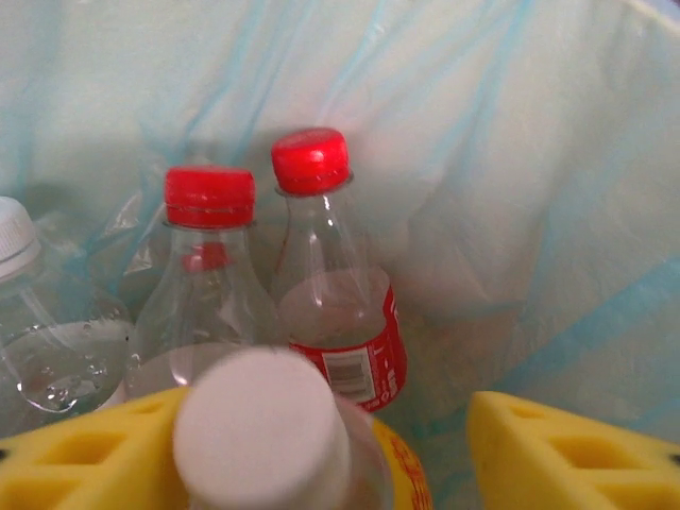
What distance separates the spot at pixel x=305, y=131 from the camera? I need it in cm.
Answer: 16.8
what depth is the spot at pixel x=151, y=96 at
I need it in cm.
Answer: 14.6
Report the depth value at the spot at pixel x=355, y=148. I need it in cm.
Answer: 16.7
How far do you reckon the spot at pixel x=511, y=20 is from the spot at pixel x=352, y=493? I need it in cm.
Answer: 12.4
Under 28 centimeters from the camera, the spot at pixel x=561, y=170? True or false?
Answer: True
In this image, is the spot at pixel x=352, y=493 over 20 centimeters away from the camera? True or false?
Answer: False
